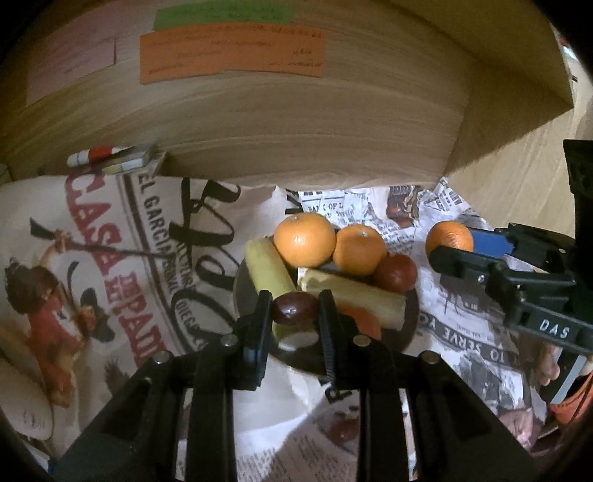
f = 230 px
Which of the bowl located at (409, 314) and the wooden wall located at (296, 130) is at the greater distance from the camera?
wooden wall
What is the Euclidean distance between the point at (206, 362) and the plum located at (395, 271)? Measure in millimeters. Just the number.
199
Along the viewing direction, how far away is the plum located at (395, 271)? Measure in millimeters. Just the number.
214
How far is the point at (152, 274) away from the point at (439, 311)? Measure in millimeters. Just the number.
317
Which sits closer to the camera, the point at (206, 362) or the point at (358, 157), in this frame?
point at (206, 362)
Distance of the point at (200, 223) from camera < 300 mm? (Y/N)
Y.
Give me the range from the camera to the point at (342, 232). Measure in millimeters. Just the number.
253
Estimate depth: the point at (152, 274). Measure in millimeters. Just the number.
172
